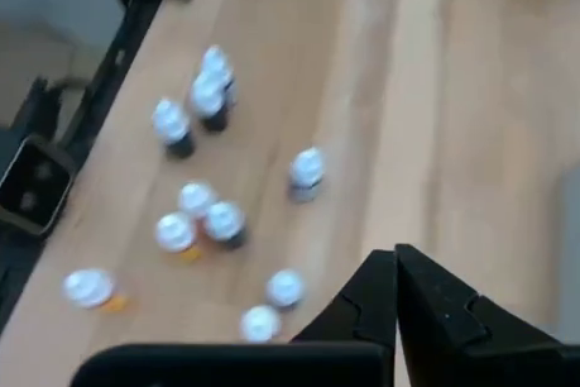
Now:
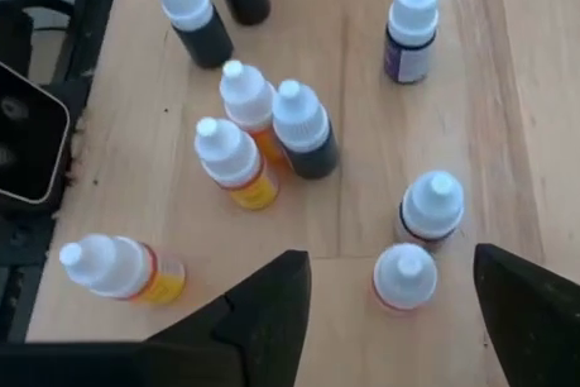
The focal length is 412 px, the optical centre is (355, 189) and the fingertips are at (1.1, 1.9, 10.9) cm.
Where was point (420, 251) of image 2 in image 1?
[267, 314]
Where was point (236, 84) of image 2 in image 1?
[190, 196]
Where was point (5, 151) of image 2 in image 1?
[32, 197]
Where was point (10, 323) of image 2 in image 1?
out of view
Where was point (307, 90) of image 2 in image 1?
[230, 211]
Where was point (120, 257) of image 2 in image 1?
[98, 284]
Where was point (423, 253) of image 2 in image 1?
[268, 315]
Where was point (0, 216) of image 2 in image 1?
[7, 237]
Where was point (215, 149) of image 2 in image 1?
[168, 232]
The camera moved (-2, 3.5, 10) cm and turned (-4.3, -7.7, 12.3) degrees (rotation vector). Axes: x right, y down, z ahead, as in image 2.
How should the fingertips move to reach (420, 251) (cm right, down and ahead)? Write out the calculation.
Match in image 1: (267, 314)
Lens distortion: small
Without the rotation = (267, 314) rotated by (4.3, 7.7, -12.3) degrees = (349, 289)
Shift in x = 349 - 420 = -71 px
Pixels from centre = 349 - 355 = -6 px
Depth = (focal length * move right - pixels from centre * move ahead) / shift = (412 * (-2) - (-6) * 10) / (-71) = (-824 - (-60)) / (-71) = -764 / (-71) = 10.8 cm
Right of the camera = (x - centre x) * depth / focal length = (420 - 355) * 10.8 / 412 = 1.7 cm
Down from the camera = (y - centre y) * depth / focal length = (251 - 189) * 10.8 / 412 = 1.6 cm
From the fingertips = (right, down, depth) - fingertips = (1.7, 1.6, 10.8) - (1.1, 1.9, 10.9) = (0.6, -0.3, -0.1) cm
Between the fingers? yes
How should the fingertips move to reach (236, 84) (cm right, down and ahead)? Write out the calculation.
Match in image 1: (190, 196)
Lens distortion: small
Without the rotation = (190, 196) rotated by (4.3, 7.7, -12.3) degrees = (253, 193)
Shift in y = 193 - 84 = 109 px
Pixels from centre = 193 - 189 = 4 px
Depth = (focal length * move down - pixels from centre * move ahead) / shift = (412 * 3.5 - 4 * 10) / 109 = (1442 - 40) / 109 = 1402 / 109 = 12.9 cm
Right of the camera = (x - centre x) * depth / focal length = (236 - 355) * 12.9 / 412 = -3.7 cm
Down from the camera = (y - centre y) * depth / focal length = (84 - 189) * 12.9 / 412 = -3.3 cm
From the fingertips = (right, down, depth) - fingertips = (-3.7, -3.3, 12.9) - (1.1, 1.9, 10.9) = (-4.8, -5.2, 2.0) cm
Between the fingers? no
